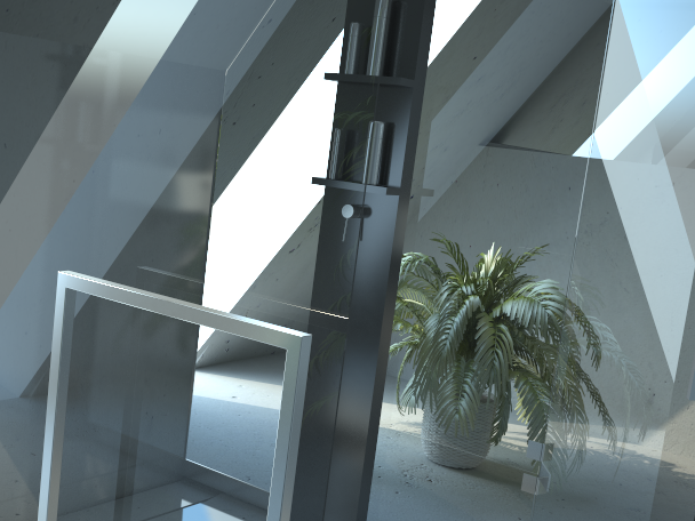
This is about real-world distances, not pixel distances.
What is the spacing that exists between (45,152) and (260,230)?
643mm

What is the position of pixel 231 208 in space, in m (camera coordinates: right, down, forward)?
(-0.22, -0.10, 1.95)

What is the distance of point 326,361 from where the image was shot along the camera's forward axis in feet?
6.02

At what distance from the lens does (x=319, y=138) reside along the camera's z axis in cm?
183

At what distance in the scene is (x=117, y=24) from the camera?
210cm

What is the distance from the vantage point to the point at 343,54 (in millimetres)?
1792

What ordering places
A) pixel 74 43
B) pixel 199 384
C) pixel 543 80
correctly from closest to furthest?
pixel 199 384 → pixel 74 43 → pixel 543 80

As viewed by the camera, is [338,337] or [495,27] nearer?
[338,337]

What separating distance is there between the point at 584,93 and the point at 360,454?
46.0 inches

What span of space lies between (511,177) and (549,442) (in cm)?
69

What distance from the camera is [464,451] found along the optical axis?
2.82 m

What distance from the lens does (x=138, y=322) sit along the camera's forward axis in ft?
6.88

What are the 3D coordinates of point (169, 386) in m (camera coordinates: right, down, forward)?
(-0.36, 0.26, 2.05)

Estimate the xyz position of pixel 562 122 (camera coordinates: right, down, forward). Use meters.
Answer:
(0.54, -0.35, 2.64)

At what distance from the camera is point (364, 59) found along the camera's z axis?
5.80 feet

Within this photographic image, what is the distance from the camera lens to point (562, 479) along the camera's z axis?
246 centimetres

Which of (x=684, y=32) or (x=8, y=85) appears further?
(x=8, y=85)

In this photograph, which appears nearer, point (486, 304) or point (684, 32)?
point (684, 32)

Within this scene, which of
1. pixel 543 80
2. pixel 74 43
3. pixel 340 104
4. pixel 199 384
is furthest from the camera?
pixel 543 80

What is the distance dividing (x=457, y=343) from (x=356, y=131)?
3.82 feet

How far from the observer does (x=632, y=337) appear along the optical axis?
2.09 metres

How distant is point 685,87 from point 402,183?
0.99m

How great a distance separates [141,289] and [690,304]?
3.47ft
